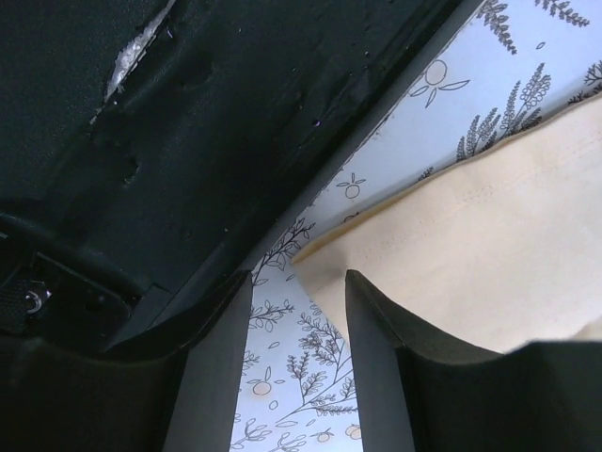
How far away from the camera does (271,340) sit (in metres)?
0.172

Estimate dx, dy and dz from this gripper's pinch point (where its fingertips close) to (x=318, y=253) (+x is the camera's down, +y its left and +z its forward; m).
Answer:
(-0.009, -0.008, 0.005)

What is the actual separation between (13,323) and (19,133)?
0.077 meters

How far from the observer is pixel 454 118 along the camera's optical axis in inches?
5.54

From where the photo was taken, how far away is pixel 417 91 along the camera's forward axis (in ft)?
0.440

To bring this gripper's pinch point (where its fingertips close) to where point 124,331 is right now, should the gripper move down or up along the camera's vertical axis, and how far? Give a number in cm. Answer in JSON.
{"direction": "down", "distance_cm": 2.4}

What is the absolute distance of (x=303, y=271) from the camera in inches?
6.18

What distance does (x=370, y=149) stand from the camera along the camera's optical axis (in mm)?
141

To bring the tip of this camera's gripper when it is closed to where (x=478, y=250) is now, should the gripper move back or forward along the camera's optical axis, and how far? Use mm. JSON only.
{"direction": "forward", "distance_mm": 19}

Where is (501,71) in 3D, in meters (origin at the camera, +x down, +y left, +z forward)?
(-0.059, -0.074, 0.136)

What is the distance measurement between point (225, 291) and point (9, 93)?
9.1 centimetres

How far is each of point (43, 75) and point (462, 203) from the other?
0.521 ft

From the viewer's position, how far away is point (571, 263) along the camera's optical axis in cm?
18.1

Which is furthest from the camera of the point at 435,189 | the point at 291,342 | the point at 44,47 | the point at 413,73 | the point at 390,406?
the point at 291,342

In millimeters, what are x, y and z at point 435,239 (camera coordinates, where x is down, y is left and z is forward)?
(4, -59, 162)

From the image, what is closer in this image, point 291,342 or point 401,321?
point 401,321

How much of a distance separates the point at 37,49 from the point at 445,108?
0.137m

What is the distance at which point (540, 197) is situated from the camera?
16.2cm

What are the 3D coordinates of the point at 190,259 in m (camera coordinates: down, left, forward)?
(0.012, 0.045, 0.148)

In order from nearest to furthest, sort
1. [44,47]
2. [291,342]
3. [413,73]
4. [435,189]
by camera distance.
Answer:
[44,47]
[413,73]
[435,189]
[291,342]

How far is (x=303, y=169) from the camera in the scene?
141mm

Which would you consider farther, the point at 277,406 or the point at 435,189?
the point at 277,406

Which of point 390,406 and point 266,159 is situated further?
point 266,159

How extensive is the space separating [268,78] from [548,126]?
114 mm

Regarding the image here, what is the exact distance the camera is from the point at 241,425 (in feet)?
0.631

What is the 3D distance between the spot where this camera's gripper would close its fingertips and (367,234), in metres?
0.035

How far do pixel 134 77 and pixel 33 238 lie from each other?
72 mm
